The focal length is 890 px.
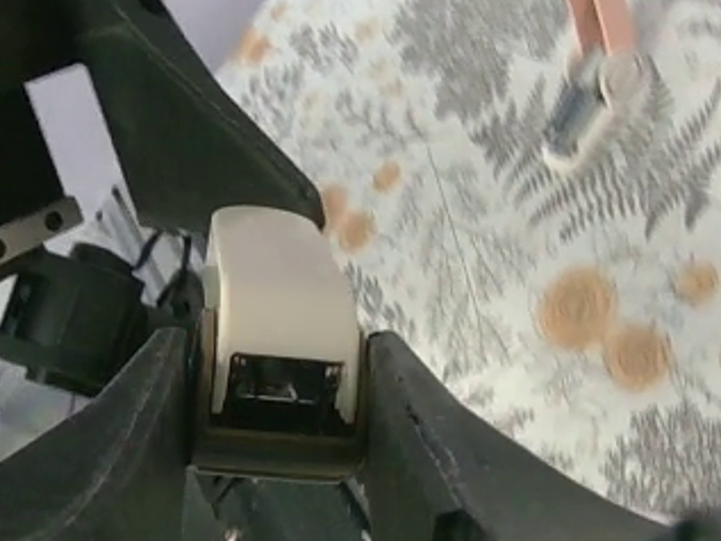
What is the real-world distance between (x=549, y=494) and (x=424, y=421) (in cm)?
2.3

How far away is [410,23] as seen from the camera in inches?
23.58

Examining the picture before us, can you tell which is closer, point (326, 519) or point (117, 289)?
point (326, 519)

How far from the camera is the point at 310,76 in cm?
66.6

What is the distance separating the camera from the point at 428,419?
10.2 cm

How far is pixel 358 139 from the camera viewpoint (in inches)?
23.27

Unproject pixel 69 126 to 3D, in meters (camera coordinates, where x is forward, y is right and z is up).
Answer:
(0.811, -0.273, 0.135)

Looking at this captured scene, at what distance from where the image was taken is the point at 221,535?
1.757 feet

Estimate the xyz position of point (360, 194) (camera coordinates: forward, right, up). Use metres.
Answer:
(0.570, -0.001, 0.049)

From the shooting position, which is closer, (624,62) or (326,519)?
(624,62)

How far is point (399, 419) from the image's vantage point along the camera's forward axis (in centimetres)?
10.4

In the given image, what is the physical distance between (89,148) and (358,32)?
12.77 inches

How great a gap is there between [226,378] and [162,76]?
0.393ft

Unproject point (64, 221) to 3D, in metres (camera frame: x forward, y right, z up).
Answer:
(0.254, -0.087, 0.014)

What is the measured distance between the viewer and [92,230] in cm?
85.5

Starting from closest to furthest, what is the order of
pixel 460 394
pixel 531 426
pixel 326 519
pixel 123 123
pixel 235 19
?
pixel 123 123
pixel 531 426
pixel 460 394
pixel 326 519
pixel 235 19

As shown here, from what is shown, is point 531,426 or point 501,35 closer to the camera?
point 531,426

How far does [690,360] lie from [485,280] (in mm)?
121

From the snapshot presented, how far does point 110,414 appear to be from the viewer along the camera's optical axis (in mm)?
100

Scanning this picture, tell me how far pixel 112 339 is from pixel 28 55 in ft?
1.02

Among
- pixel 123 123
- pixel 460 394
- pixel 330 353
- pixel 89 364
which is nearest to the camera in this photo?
pixel 330 353

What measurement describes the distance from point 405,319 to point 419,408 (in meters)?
0.39

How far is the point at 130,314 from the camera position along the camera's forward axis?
1.775 ft
